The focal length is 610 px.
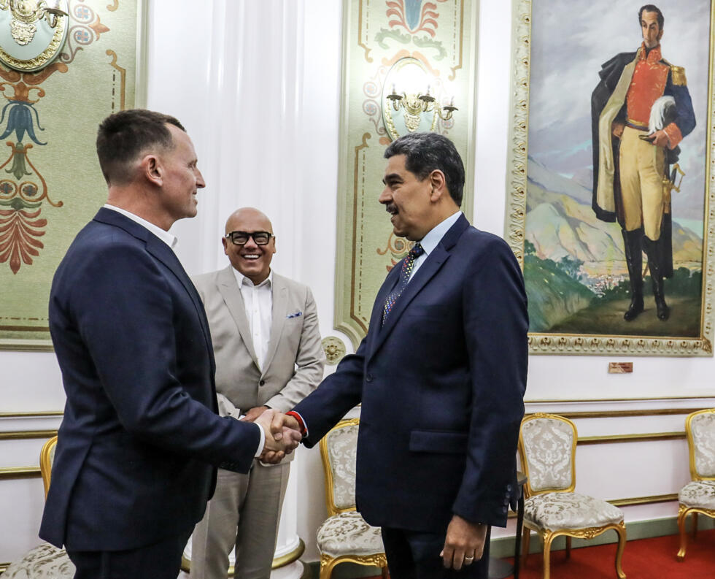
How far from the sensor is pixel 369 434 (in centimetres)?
183

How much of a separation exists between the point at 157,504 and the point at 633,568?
12.3 feet

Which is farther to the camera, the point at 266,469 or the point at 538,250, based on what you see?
the point at 538,250

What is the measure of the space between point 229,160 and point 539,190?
2.31 m

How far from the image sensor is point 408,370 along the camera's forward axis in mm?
1761

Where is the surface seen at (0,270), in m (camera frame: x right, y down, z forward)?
(-1.84, -0.10, 3.12)

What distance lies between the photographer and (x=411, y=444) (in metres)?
1.71

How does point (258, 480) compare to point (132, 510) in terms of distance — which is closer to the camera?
point (132, 510)

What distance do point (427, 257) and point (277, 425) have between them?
2.63 ft

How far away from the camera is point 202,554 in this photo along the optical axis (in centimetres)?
273

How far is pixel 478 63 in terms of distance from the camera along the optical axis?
13.9 feet

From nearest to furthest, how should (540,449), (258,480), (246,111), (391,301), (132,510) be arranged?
(132,510), (391,301), (258,480), (246,111), (540,449)

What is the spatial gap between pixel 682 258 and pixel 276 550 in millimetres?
3820

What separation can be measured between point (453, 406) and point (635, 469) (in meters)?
3.66

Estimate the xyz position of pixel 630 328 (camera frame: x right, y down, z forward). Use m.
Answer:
(2.12, 0.30, 4.70)

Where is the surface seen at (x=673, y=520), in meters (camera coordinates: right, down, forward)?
(2.48, 1.81, 4.76)

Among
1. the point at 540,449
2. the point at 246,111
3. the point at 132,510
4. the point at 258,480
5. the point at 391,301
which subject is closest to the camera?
the point at 132,510

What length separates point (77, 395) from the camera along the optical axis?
4.93ft

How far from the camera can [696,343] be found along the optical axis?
4.91 metres

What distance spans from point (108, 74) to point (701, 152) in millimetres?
4480

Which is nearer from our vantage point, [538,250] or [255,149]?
[255,149]

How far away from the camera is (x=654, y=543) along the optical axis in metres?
4.57

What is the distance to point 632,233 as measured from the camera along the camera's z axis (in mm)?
4719
